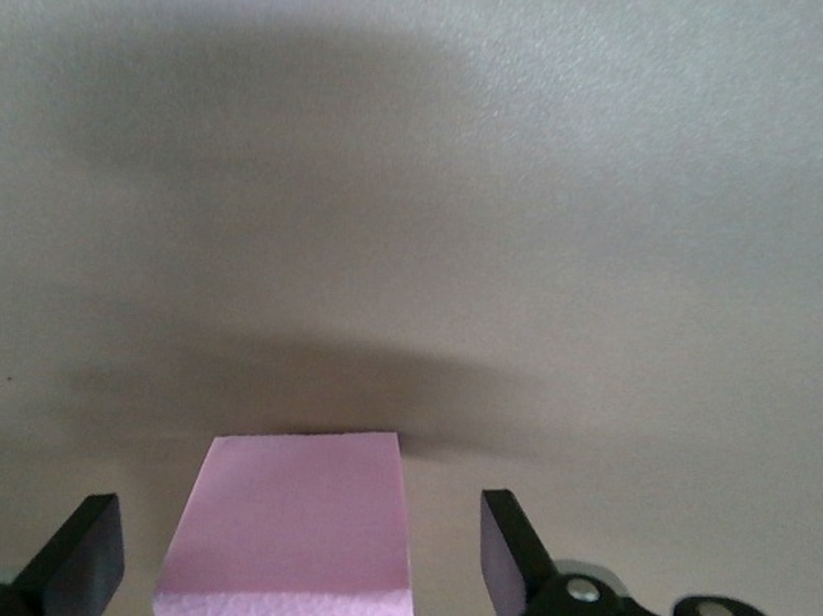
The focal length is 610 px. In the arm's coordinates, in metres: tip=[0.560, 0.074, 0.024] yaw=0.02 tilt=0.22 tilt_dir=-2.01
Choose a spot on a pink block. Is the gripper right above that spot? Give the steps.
Pink block: pixel (294, 544)
Spot straight below the gripper: (303, 499)
Offset right in the image ≈ 0.001 m
Offset up in the image ≈ 0.005 m (measured parallel to the ground, though from here the point appears below the landing spot)
Image right, in the arm's axes = (cos(yaw), sin(yaw)) = (cos(0.02), sin(0.02)) = (1.000, 0.020)
Image up, in the arm's axes = (-sin(yaw), cos(yaw)) = (-0.020, 1.000)
Move = offset right × image right + offset up × image up = 0.001 × (1.000, 0.020) + 0.005 × (-0.020, 1.000) = (0.001, 0.005) m
New position = tip + move = (0.560, 0.074) + (0.001, 0.005) = (0.561, 0.079) m
Length of the move = √(0.001² + 0.005²) = 0.005 m
Lined up (within 0.02 m)? 0.005 < 0.02, so yes
